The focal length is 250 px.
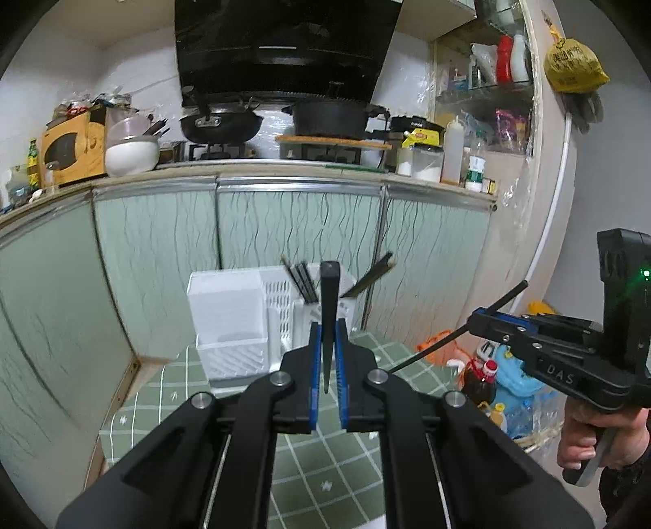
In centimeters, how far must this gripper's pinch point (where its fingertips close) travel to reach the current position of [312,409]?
6.5

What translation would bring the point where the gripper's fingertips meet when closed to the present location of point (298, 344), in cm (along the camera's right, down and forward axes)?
(-4.1, 7.8, 23.5)

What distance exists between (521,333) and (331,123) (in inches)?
32.82

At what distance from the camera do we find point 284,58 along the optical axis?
29.56 inches

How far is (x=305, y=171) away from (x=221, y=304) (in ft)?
1.40

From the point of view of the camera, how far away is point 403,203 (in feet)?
2.17

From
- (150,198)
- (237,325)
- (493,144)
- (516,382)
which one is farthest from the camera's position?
(493,144)

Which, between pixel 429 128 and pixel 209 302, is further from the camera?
pixel 429 128

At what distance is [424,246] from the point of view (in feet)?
2.40

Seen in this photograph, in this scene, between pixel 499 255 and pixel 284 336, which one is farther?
pixel 499 255

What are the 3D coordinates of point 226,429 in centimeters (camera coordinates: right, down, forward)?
(-3.0, 4.8, 6.0)

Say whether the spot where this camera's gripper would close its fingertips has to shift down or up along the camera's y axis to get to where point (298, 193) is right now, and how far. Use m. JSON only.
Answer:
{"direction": "up", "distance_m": 0.231}

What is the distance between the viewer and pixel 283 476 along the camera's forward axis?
0.790ft

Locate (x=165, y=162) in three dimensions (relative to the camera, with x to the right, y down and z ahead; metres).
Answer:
(-0.570, -0.381, 0.704)

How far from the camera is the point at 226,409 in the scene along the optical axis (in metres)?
0.07

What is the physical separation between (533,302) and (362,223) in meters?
0.72

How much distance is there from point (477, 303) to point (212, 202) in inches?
37.57

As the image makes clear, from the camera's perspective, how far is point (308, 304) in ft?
1.11

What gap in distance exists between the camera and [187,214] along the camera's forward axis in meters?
0.59

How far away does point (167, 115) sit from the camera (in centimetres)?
88.0

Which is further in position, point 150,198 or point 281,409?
point 150,198

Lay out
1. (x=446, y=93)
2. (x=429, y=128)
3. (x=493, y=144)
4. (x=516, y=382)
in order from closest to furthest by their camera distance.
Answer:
(x=516, y=382)
(x=493, y=144)
(x=429, y=128)
(x=446, y=93)

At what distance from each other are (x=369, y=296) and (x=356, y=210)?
0.27 m

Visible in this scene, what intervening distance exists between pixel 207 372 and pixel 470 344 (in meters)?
0.93

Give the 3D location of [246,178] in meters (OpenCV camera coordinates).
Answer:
(-0.202, -0.233, 0.588)

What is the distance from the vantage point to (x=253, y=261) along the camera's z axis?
684 millimetres

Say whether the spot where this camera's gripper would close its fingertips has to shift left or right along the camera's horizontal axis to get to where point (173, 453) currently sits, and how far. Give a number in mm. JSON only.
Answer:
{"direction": "left", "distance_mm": 38}
